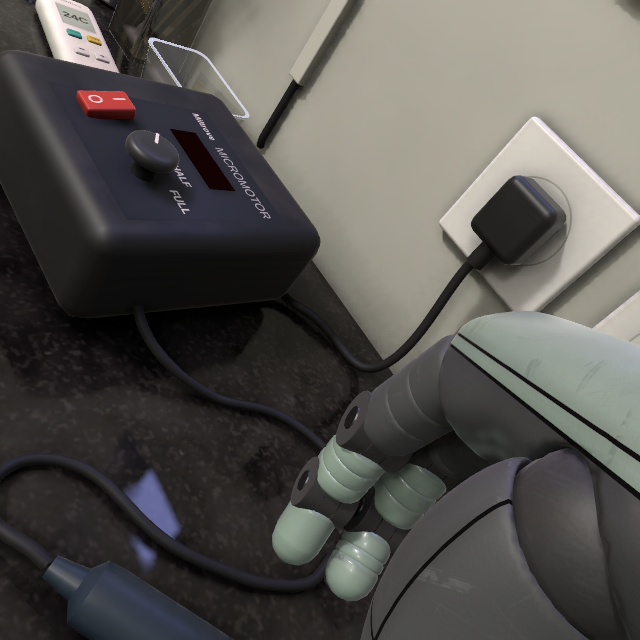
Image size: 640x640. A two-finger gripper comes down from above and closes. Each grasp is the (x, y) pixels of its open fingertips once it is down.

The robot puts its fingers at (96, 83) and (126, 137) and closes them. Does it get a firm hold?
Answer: Yes

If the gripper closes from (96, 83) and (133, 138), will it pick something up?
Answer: Yes

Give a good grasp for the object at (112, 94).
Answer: [[90, 85], [119, 132]]

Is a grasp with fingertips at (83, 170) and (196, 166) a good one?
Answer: Yes

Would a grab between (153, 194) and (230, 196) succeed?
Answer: No

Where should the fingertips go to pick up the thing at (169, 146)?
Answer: [[97, 143], [189, 191]]

